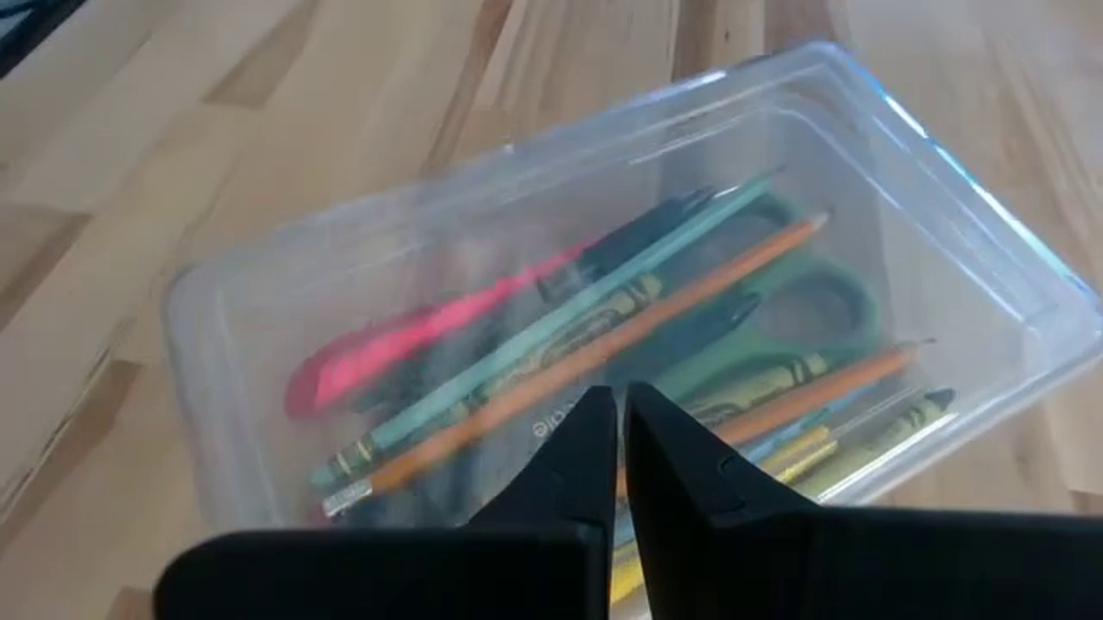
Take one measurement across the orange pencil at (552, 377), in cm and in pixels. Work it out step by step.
Real size ~ 18.9 cm
Endpoints: (373, 485), (826, 215)
Apparent size = sqrt((826 - 373)**2 + (485 - 215)**2) = 527 px
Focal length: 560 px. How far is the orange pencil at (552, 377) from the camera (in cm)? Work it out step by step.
Depth = focal length * real size / apparent size = 560 * 18.9 / 527 = 20.1 cm
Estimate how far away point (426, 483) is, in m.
0.164
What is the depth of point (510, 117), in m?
0.249
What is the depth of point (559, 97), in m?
0.257
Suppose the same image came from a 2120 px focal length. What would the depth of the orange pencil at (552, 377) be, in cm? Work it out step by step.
Depth = focal length * real size / apparent size = 2120 * 18.9 / 527 = 76.0 cm
